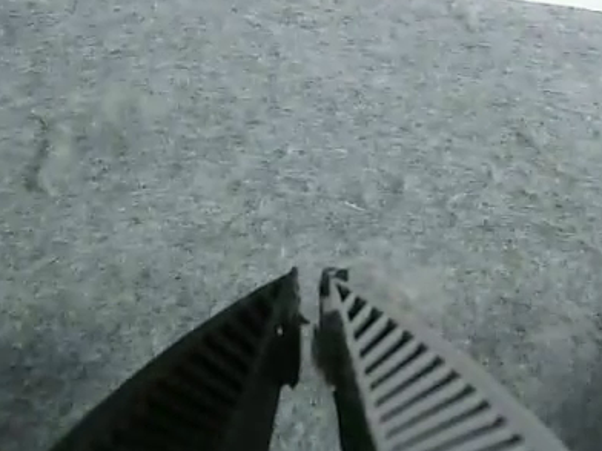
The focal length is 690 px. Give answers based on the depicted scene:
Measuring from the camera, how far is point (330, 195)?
0.286 meters

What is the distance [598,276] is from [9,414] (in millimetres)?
214

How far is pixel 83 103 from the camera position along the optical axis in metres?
0.306

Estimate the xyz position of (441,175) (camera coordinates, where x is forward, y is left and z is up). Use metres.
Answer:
(0.303, -0.062, 0.022)

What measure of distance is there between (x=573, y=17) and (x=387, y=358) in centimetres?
39.8

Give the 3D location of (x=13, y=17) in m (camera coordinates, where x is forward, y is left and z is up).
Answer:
(0.344, 0.141, 0.102)

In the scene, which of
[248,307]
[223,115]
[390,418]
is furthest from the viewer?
[223,115]

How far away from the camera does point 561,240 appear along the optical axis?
284 mm

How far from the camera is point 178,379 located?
10.3 centimetres

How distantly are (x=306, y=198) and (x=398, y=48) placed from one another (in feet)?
0.454

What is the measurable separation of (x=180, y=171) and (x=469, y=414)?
0.211m

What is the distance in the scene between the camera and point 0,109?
0.296 metres

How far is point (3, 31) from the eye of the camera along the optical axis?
33.4cm

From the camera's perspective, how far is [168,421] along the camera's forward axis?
9.4cm

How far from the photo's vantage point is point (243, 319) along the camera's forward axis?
12.0cm

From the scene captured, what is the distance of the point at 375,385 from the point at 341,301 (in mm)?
23

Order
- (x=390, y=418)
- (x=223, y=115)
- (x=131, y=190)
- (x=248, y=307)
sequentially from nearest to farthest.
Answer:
(x=390, y=418) → (x=248, y=307) → (x=131, y=190) → (x=223, y=115)

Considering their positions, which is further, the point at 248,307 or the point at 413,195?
the point at 413,195

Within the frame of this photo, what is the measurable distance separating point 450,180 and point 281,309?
0.641ft

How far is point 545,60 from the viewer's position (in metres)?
0.389

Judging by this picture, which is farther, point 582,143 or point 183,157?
point 582,143

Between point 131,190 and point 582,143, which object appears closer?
point 131,190

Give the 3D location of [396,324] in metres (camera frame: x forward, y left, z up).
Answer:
(0.112, -0.015, -0.016)
